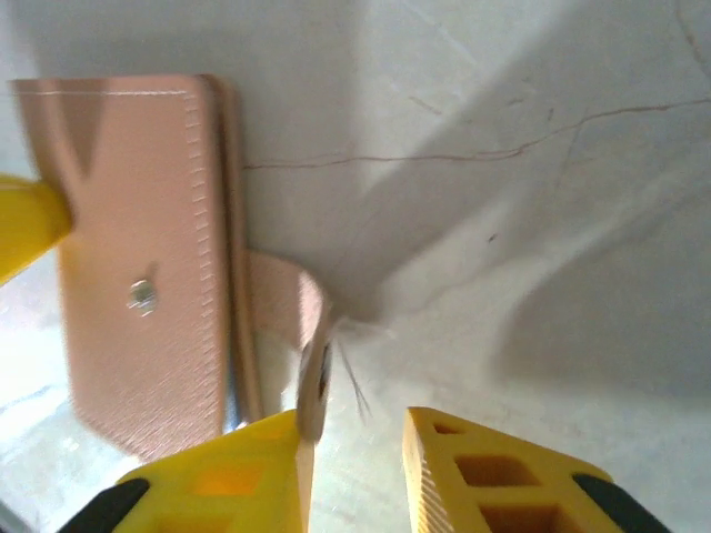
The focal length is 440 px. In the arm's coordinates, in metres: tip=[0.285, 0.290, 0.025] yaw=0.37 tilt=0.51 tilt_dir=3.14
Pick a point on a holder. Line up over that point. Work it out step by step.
Holder: pixel (139, 255)
Spot straight below the gripper: (384, 398)
Offset right in the picture ~ -0.060 m
Offset up in the picture ~ 0.033 m
Picture right, in the arm's axes = (cos(yaw), sin(yaw)) = (cos(0.37), sin(0.37)) = (0.932, 0.362)
Picture up, in the arm's axes = (-sin(yaw), cos(yaw)) = (-0.362, 0.932)
Move = offset right * picture right + offset up * picture up = -0.060 * (0.932, 0.362) + 0.033 * (-0.362, 0.932) = (-0.068, 0.009) m
New position = tip + move = (0.285, 0.290) + (-0.068, 0.009) = (0.217, 0.299) m
Length of the move = sqrt((-0.068)**2 + 0.009**2) = 0.069 m
Lined up before moving (within 0.02 m)? 0.069 >= 0.02, so no
